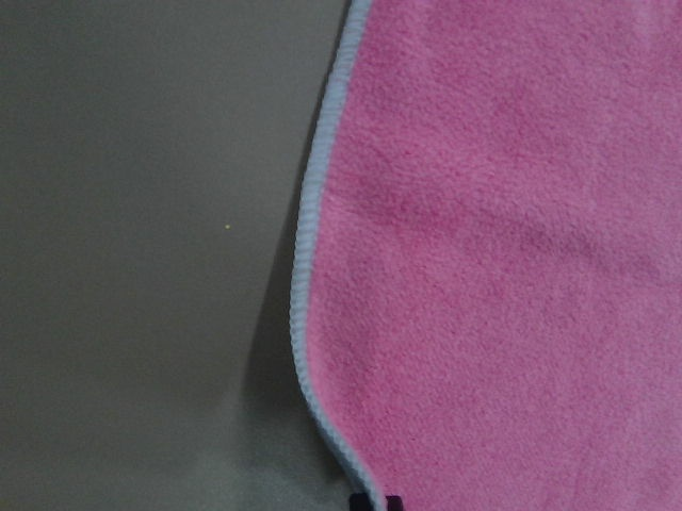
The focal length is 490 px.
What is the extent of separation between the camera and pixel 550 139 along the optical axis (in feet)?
0.573

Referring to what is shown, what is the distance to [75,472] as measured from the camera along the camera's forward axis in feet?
0.468

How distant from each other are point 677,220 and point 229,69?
0.184 metres

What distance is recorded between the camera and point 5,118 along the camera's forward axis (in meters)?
0.130

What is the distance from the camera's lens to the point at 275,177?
15.2 cm

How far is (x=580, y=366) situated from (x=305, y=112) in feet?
0.457

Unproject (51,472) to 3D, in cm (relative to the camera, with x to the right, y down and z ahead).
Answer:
(-8.3, 6.1, 14.1)

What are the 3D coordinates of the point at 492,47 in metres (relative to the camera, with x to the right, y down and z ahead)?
(0.051, -0.070, 0.165)

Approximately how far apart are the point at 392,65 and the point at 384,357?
9.4cm

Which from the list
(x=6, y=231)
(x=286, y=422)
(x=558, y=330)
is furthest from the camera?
(x=558, y=330)

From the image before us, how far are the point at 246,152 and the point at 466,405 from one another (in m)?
0.115

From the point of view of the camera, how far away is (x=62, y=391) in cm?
14.0

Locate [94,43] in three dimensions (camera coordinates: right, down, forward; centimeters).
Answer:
(-6.7, -5.9, 13.4)

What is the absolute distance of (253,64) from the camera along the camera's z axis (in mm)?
147

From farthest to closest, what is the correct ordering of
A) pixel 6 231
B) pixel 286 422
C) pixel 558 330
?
pixel 558 330 > pixel 286 422 > pixel 6 231

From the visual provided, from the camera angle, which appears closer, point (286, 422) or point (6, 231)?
point (6, 231)

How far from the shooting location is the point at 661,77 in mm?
193

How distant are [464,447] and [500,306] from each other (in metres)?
0.053

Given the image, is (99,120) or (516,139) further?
(516,139)

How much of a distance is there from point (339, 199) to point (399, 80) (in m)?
0.042

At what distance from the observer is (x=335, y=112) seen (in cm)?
15.2

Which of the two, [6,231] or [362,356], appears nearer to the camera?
[6,231]

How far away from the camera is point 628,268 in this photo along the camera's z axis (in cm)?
19.1
